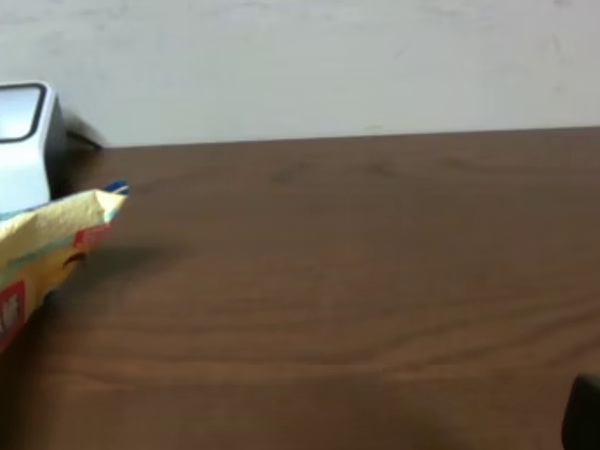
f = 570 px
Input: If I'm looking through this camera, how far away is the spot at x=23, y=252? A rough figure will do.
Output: 31 cm
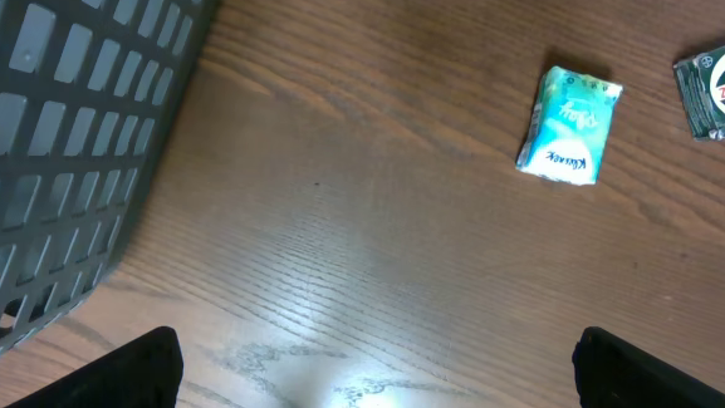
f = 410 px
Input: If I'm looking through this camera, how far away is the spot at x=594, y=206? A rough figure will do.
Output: 31 cm
